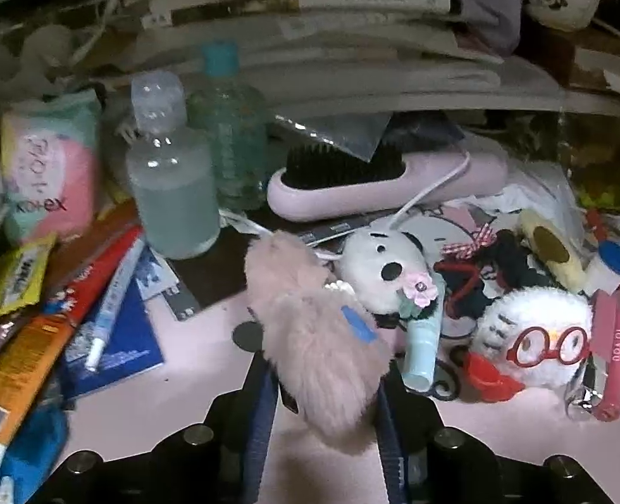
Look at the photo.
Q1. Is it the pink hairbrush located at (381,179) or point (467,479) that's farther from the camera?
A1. the pink hairbrush located at (381,179)

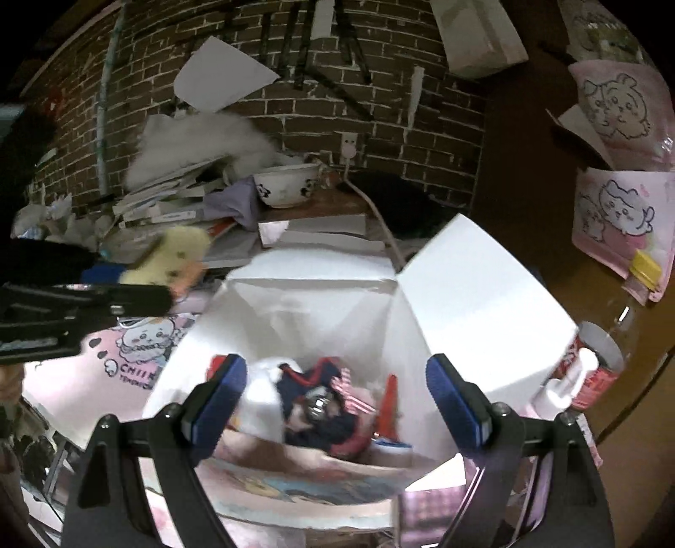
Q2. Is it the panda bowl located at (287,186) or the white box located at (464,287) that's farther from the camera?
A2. the panda bowl

